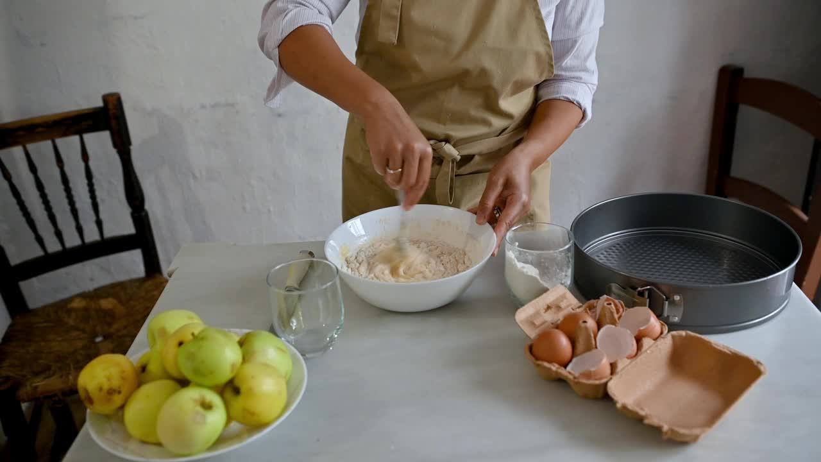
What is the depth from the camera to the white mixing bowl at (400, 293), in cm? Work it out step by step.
Edges: (323, 249), (494, 249)
Real size across the view: about 29.9 cm
Apparent size = 494 - 323 = 171 px
Focal length: about 620 px
Distance from the camera = focal length * real size / apparent size = 620 * 29.9 / 171 = 108.4 cm
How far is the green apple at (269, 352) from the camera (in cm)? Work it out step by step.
Edges: (238, 340), (292, 365)
Real size across the view: about 7.5 cm
Apparent size = sqrt((292 - 238)^2 + (365 - 340)^2) = 60 px
Distance from the camera = focal length * real size / apparent size = 620 * 7.5 / 60 = 77.5 cm
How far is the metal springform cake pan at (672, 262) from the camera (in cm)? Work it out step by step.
Edges: (570, 228), (799, 262)
Real size across the view: about 38.7 cm
Apparent size = sqrt((799 - 570)^2 + (262 - 228)^2) = 232 px
Distance from the camera = focal length * real size / apparent size = 620 * 38.7 / 232 = 103.4 cm
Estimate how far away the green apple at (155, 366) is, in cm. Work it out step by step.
Edges: (149, 349), (155, 380)
Real size across the view: about 3.9 cm
Apparent size = sqrt((155 - 149)^2 + (380 - 349)^2) = 32 px
Distance from the camera = focal length * real size / apparent size = 620 * 3.9 / 32 = 75.6 cm
